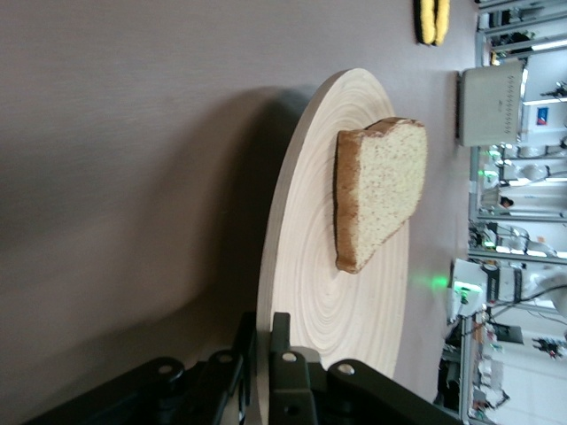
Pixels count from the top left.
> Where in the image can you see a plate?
(310,266)
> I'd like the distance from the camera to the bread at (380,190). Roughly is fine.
0.27 meters
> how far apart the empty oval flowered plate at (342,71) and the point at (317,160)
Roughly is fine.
I can't find the empty oval flowered plate in this picture.
